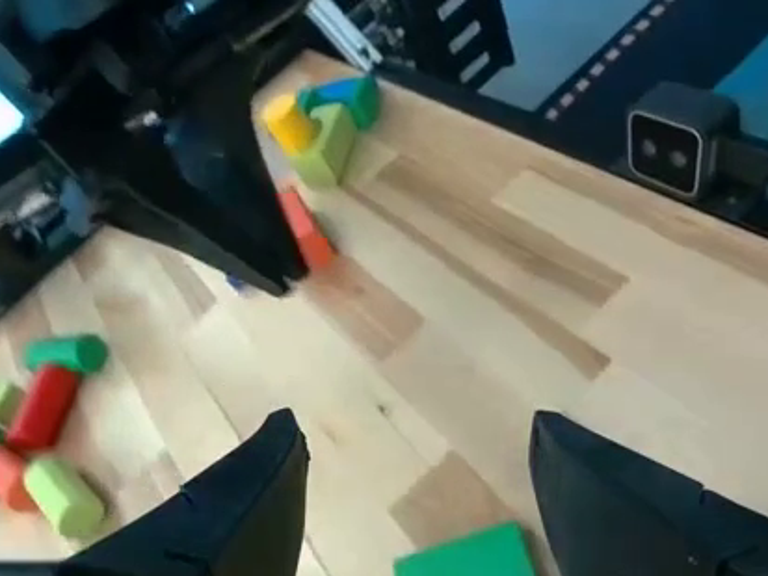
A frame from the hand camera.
If I'm looking into the lens and want the red bar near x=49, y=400 moved next to the green block near x=471, y=575, do I move it to my right or left?
Left

If the red bar were pushed directly toward the centre of the photo, which way would it move in the image, right or left?
Right

After applying np.flipud to the image, which would appear lower, the green block near x=471, y=575 or the red bar?
The red bar

Scanning this photo from bottom to top, which do you reach first, the green block near x=471, y=575 or the red bar?
The green block

